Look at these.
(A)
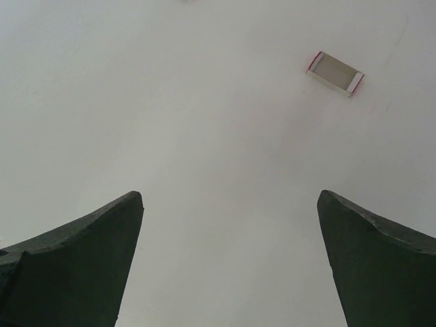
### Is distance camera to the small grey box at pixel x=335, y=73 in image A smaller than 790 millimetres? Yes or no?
yes

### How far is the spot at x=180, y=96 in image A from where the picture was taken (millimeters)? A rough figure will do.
382 millimetres

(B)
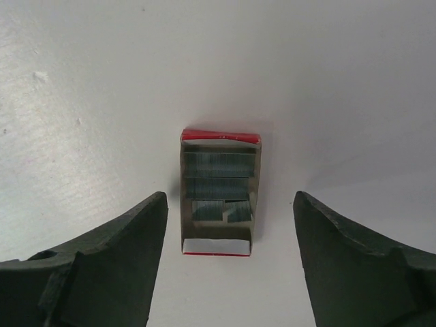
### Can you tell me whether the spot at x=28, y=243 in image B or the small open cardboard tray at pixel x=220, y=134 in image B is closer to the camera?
the small open cardboard tray at pixel x=220, y=134 in image B

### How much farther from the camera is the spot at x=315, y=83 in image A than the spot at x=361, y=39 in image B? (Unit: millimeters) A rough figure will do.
259 millimetres

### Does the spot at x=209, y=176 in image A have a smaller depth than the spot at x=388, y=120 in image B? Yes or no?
no

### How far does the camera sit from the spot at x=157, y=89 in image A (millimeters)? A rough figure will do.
386 millimetres

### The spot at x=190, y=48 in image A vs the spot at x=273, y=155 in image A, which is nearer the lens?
the spot at x=273, y=155 in image A

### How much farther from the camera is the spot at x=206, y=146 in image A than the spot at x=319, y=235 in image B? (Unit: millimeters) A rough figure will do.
253 millimetres

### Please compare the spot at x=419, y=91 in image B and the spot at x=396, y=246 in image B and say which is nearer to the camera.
the spot at x=396, y=246 in image B

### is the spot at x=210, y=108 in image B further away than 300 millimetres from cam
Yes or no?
no

